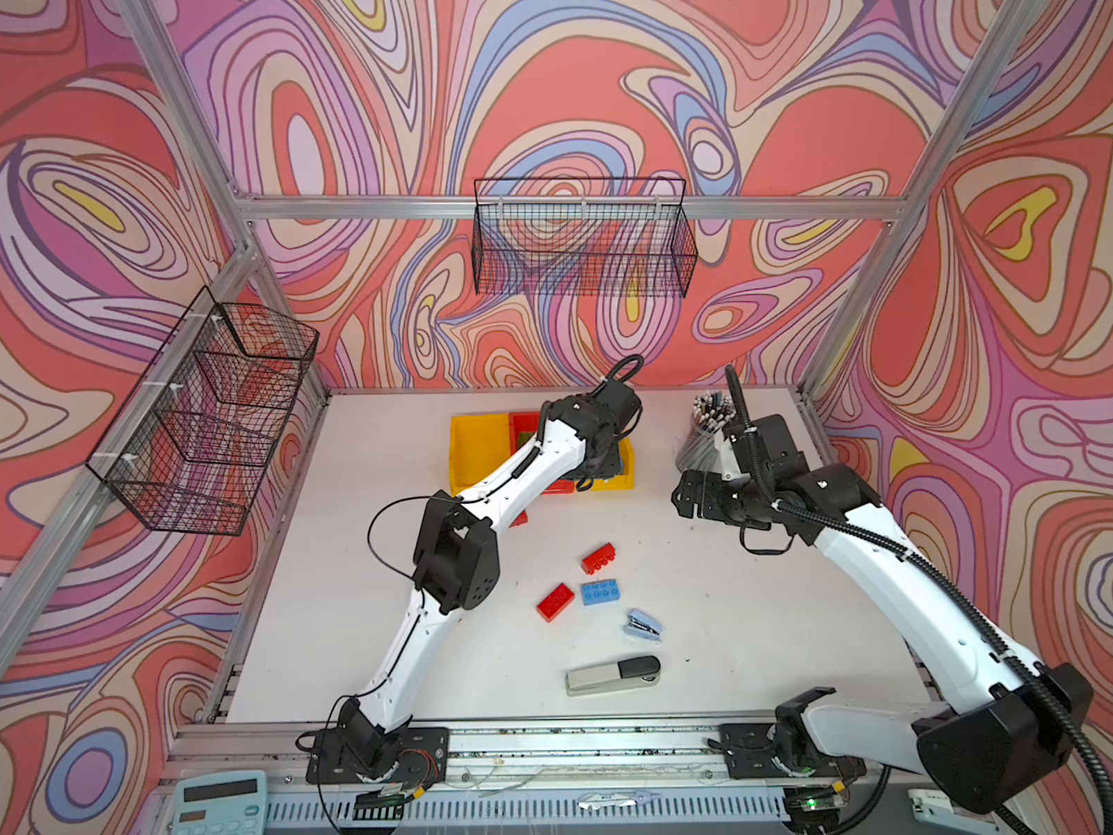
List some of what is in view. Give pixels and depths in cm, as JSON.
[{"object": "red lego brick", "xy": [551, 608], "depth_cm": 88.6}, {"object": "blue lego brick", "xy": [592, 593], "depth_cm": 89.6}, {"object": "white calculator", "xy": [207, 803], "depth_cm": 69.3}, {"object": "grey black stapler", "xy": [631, 673], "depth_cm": 77.7}]
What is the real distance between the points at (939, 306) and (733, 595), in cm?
60.8
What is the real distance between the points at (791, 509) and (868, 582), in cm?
9.4
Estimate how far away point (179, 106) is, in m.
0.78
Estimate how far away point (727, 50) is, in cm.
78.9
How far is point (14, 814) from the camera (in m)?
0.53
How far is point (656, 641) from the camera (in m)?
0.85
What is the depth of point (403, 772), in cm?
72.6
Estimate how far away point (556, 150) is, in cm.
88.8
